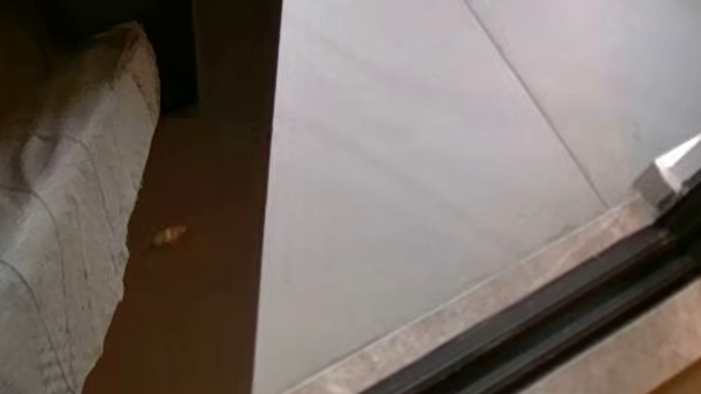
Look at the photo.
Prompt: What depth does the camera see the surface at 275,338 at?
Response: 3.8 ft or so.

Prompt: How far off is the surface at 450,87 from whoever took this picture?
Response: Depth: 4.4 ft.

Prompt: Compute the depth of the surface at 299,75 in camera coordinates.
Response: 4.3 ft, roughly.

